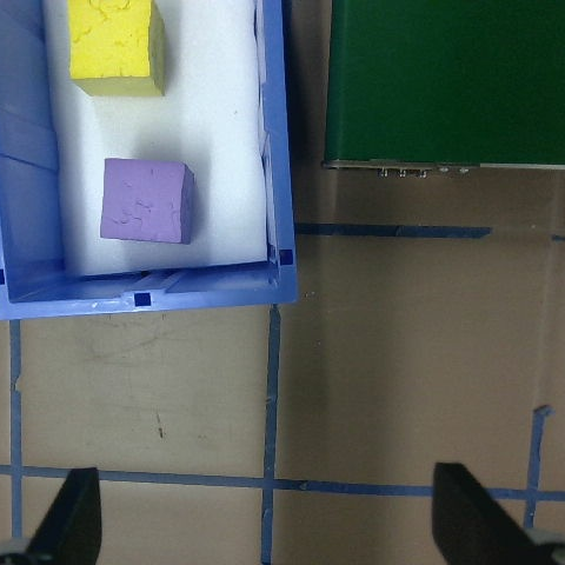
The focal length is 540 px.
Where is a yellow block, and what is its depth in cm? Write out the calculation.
Position in the image: (117, 46)
Edges: (70, 48), (163, 48)
Size in pixels = 163 - 70 = 93 px
Real size ≈ 6.9 cm
Distance = focal length · real size / size in pixels = 540 · 6.9 / 93 = 40.1 cm
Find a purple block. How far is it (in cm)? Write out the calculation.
Position in the image: (147, 199)
Edges: (103, 198), (192, 203)
Size in pixels = √((192 - 103)² + (203 - 198)²) = 89 px
Real size ≈ 6.9 cm
Distance = focal length · real size / size in pixels = 540 · 6.9 / 89 = 41.9 cm
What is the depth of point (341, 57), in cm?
39.7
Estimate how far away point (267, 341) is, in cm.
49.3
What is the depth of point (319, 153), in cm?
47.1
